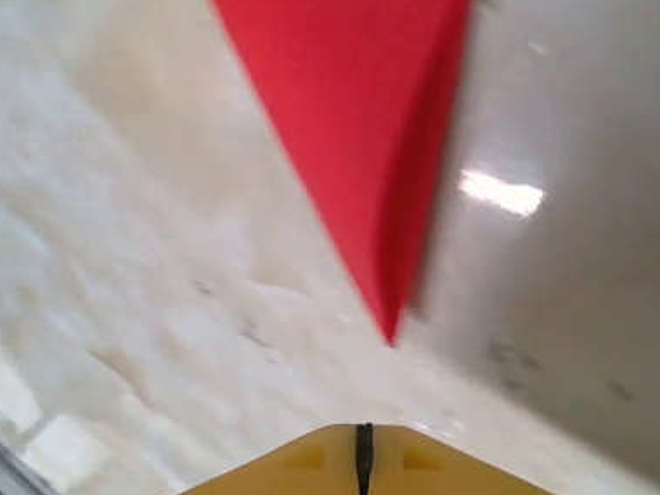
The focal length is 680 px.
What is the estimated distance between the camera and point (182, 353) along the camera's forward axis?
158 millimetres

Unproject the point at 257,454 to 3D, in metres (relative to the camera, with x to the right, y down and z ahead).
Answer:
(-0.016, 0.046, 0.155)

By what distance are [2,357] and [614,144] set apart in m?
0.217

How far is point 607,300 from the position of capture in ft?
0.282

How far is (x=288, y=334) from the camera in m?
0.131

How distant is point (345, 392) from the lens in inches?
4.99

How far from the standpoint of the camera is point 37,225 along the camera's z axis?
181 millimetres

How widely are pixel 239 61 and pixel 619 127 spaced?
6.2 cm

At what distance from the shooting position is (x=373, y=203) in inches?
4.07

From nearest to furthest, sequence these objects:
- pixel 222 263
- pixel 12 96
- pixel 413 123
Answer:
pixel 413 123
pixel 222 263
pixel 12 96

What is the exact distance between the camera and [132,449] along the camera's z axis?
0.196 meters

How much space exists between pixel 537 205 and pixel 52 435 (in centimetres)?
19.8

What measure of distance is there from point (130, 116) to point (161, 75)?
0.049 ft

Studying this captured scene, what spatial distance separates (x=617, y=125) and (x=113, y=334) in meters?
0.138

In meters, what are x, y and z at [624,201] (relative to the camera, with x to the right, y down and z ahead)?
(0.035, -0.005, 0.079)

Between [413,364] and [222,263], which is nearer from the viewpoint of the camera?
[413,364]

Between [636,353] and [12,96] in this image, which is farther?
[12,96]

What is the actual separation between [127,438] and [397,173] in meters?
0.134

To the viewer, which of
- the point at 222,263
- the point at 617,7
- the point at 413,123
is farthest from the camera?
the point at 222,263

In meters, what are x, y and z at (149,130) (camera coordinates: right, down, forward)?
(-0.035, -0.023, 0.134)

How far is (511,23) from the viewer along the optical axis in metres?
0.080

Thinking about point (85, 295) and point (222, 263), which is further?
point (85, 295)

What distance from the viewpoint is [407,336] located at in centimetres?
11.1
